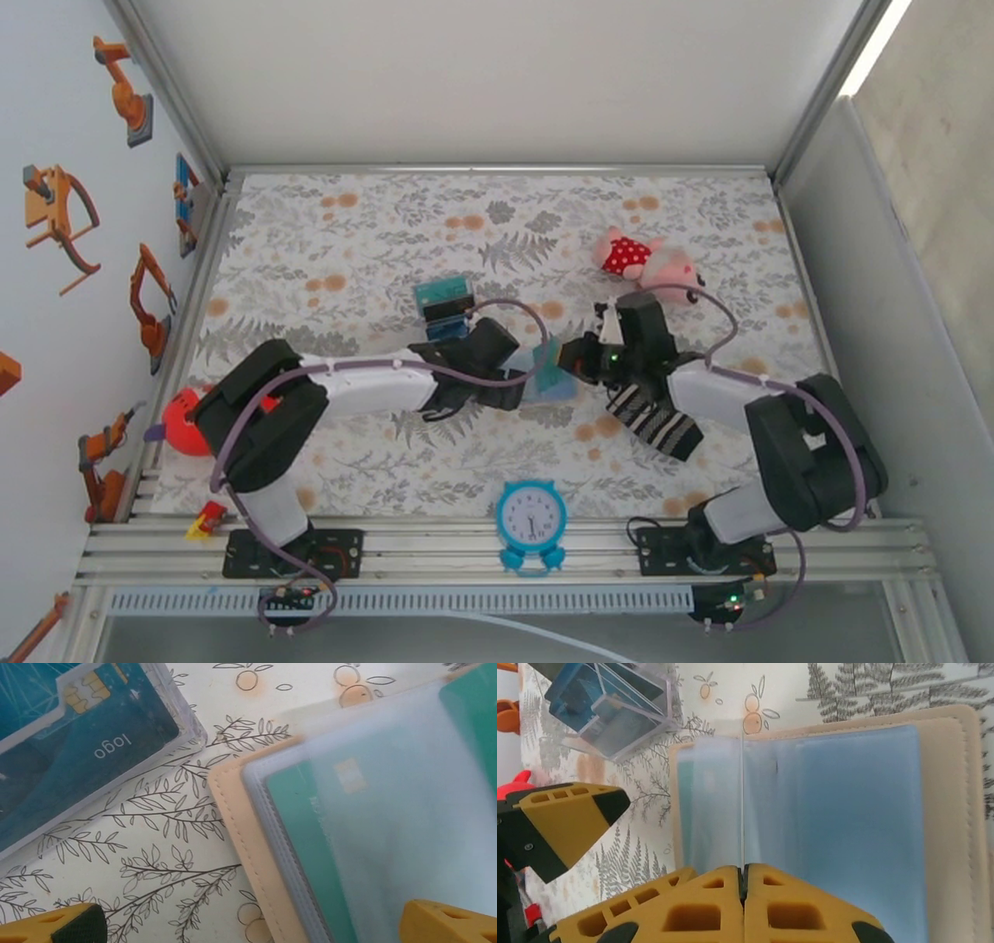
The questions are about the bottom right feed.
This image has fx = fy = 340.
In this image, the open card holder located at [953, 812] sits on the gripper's right.
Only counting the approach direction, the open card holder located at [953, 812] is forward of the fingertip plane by 1.6 centimeters.
